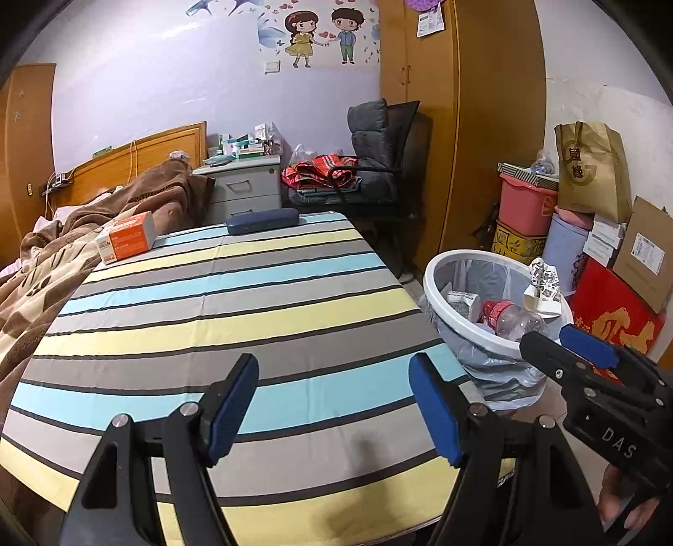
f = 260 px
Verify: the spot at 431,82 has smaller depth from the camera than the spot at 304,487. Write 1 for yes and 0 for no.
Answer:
0
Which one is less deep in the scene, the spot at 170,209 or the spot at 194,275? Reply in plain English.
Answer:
The spot at 194,275 is closest.
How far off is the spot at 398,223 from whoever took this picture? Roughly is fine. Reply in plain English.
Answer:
Estimated at 127 centimeters.
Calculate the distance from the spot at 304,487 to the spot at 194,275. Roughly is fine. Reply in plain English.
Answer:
roughly 33 centimeters
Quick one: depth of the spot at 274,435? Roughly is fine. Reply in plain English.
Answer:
The depth is 17 centimeters.
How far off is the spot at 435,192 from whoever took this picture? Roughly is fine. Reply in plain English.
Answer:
Approximately 92 centimeters.
